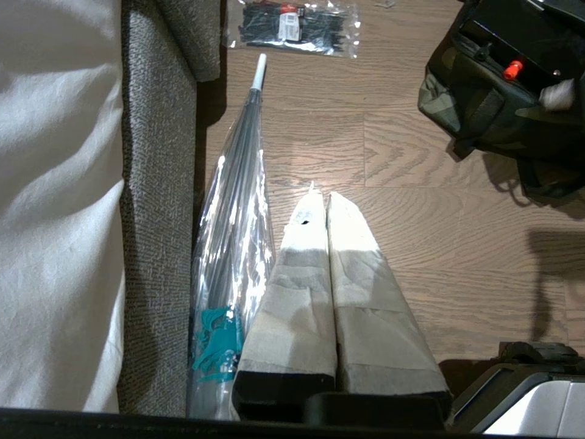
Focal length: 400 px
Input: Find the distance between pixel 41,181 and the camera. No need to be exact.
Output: 22 cm.
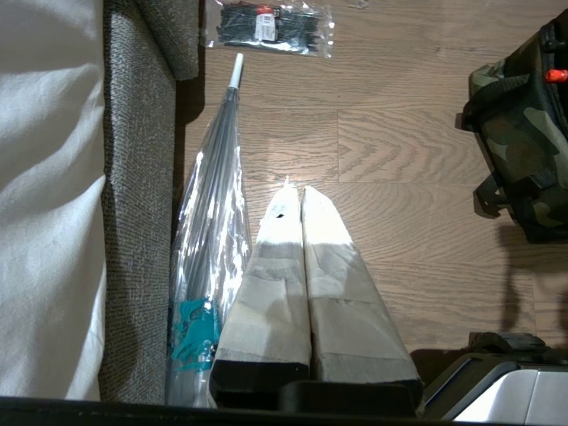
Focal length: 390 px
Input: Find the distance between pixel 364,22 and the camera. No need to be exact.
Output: 72 cm.
